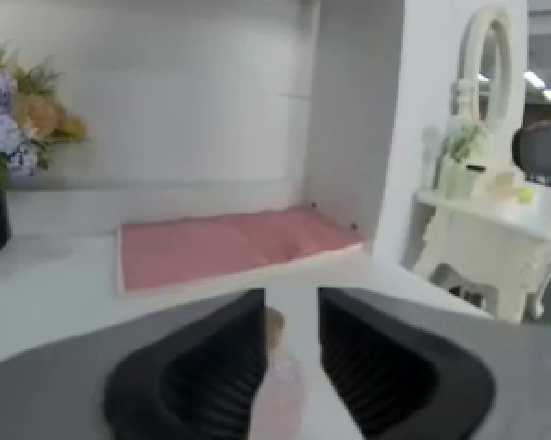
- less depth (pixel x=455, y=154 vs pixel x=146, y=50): pixel x=146, y=50
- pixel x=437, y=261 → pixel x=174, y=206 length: 87.8 cm
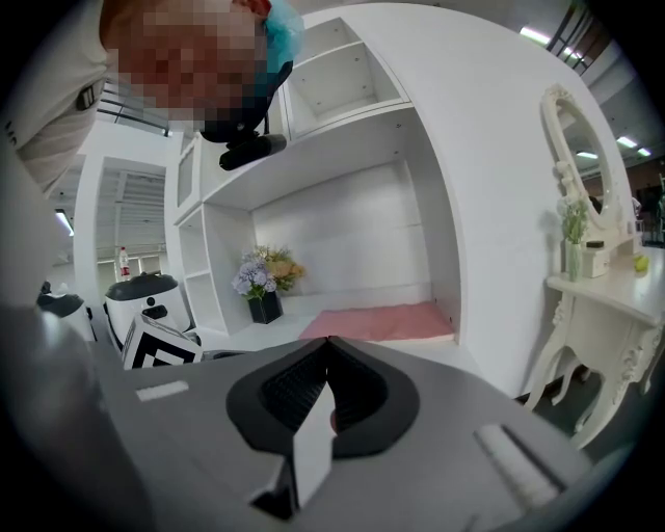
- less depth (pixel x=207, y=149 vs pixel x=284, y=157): pixel x=284, y=157
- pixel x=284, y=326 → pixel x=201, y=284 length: 48.6 cm
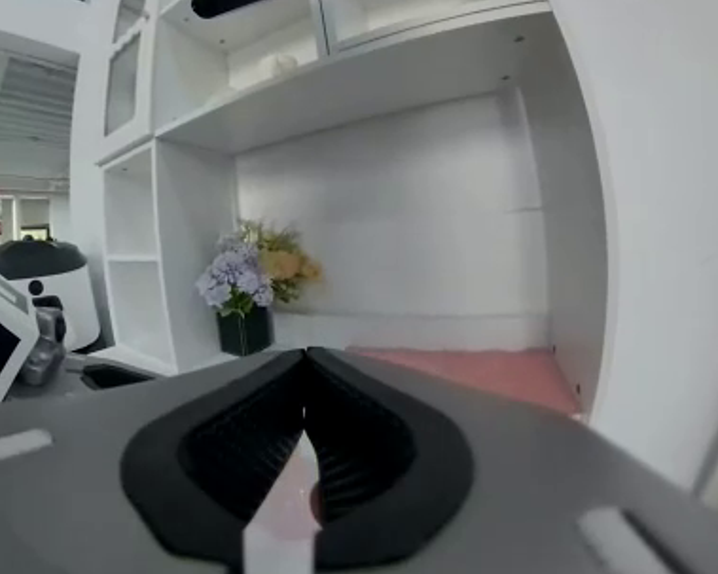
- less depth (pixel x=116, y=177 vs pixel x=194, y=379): pixel x=194, y=379
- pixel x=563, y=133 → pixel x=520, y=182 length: 19.1 cm
